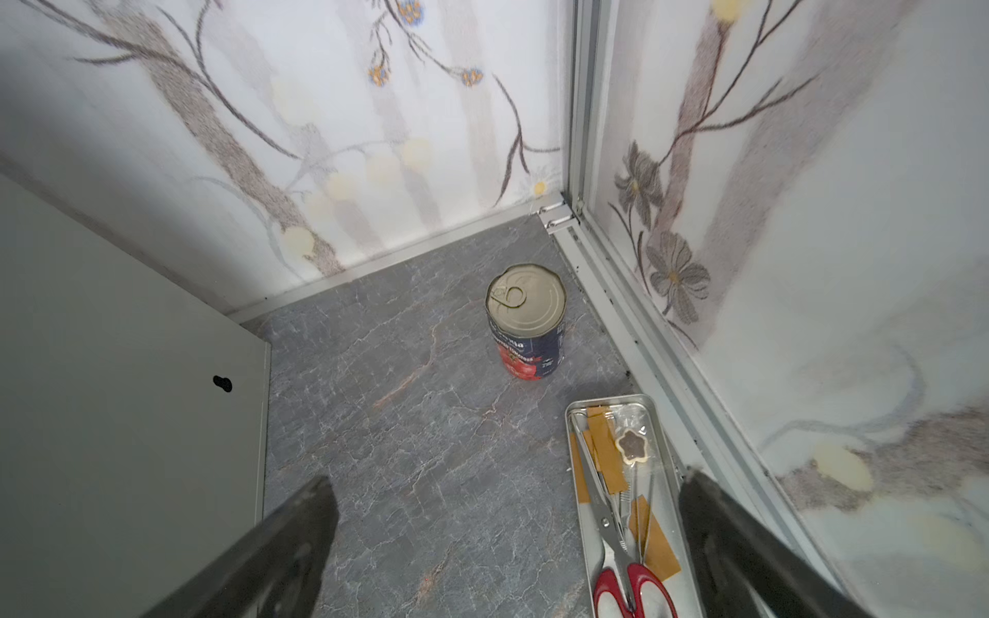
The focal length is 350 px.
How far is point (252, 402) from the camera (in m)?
0.382
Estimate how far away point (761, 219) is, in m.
0.263
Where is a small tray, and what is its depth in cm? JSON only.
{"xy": [657, 477], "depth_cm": 32.5}
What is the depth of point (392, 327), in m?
0.441
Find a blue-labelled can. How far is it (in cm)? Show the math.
Position in the image: (527, 294)
Opposite edges: (488, 319), (562, 324)
Span in pixels = √((562 − 488)² + (324 − 319)²) = 74 px
Physical span ≈ 6.5 cm
Distance = focal length × physical span ÷ span in pixels = 350 × 6.5 ÷ 74 = 30.7 cm
